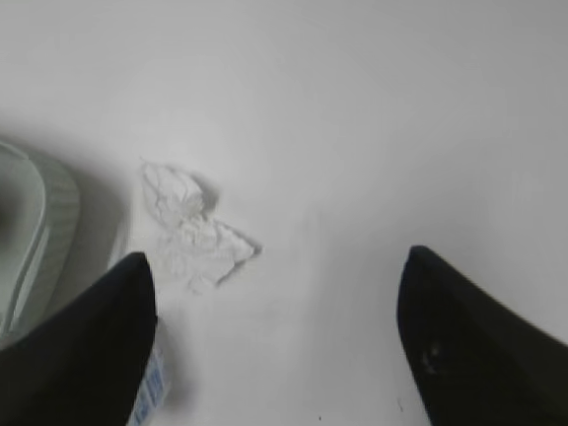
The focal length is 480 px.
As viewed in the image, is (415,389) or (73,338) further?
(415,389)

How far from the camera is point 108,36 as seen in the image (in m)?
0.36

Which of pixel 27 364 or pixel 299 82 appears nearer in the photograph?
pixel 27 364

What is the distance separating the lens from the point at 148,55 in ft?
1.19

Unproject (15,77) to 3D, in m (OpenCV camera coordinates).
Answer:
(-0.204, -0.103, 0.366)

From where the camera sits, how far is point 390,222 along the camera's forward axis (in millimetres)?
367

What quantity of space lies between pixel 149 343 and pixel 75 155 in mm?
288

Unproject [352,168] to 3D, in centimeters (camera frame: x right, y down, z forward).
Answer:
(5.2, -3.4, 36.5)

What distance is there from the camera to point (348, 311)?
0.37 metres

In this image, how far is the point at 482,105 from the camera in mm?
363

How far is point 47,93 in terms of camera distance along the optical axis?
365 millimetres

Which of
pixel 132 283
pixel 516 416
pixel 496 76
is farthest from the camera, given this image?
pixel 496 76

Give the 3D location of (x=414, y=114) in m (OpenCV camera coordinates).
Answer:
(0.099, -0.074, 0.363)

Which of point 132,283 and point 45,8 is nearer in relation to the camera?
point 132,283

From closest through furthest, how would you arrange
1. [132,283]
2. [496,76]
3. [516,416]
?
1. [516,416]
2. [132,283]
3. [496,76]

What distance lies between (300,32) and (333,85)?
4.8 centimetres

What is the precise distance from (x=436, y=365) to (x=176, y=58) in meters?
0.32

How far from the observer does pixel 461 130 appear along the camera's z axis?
364 mm

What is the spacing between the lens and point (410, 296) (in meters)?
0.11

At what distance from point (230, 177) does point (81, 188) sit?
4.44 inches

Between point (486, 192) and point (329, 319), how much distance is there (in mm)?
151

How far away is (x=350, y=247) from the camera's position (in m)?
0.37

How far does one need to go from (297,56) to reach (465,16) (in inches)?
5.12
